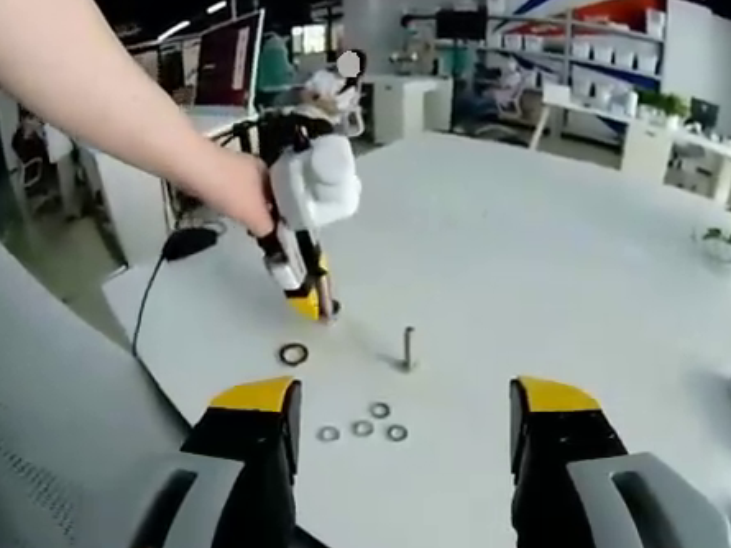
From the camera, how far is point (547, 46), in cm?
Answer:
388.3 cm
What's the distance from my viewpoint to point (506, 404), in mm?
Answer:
303 mm
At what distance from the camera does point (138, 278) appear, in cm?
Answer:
49.9 cm
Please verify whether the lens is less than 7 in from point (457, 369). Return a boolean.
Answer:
False
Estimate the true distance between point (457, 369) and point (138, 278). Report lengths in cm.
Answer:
50.7 cm
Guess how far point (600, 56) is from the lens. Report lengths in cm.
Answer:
340.3 cm
